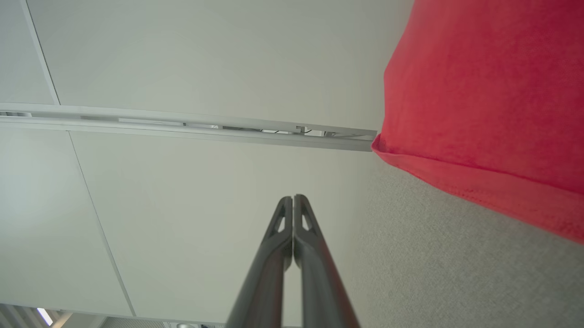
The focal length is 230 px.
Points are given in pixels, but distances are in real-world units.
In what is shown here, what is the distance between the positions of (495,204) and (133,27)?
0.855 meters

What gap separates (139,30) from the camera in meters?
0.612

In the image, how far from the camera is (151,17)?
59.8 cm

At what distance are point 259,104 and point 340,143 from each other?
28.2 centimetres

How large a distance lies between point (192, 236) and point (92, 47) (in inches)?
27.47

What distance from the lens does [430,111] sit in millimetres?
146

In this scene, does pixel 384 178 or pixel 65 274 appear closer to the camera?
pixel 384 178

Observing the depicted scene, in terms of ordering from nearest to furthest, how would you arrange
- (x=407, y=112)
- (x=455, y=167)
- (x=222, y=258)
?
1. (x=455, y=167)
2. (x=407, y=112)
3. (x=222, y=258)

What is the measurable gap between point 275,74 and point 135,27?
40.8cm

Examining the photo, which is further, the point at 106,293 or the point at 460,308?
the point at 106,293

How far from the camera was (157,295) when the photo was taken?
1.069 metres

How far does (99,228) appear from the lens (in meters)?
0.912

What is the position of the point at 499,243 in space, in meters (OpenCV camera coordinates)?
(0.143, 0.043, 0.147)

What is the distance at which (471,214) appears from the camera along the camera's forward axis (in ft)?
0.560

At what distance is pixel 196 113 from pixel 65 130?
476mm

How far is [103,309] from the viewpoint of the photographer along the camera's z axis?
113.3cm

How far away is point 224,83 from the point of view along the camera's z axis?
66.6cm

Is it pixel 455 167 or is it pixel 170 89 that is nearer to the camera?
pixel 455 167

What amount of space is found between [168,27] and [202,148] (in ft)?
1.146

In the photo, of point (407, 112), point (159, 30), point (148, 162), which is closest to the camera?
point (407, 112)

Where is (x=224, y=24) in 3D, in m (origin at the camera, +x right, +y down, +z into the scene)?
(-0.177, -0.419, 0.599)

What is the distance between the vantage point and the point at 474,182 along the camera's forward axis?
4.32 inches

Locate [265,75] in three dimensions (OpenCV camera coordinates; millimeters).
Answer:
(-73, -303, 651)
